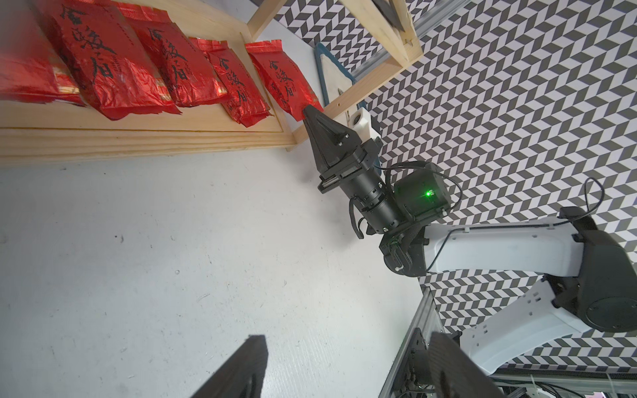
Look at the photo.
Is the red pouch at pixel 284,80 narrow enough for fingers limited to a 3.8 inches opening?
yes
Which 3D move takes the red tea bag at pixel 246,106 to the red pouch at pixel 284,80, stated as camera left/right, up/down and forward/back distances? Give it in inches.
right: 1.6; up: 1.7; forward: 0.9
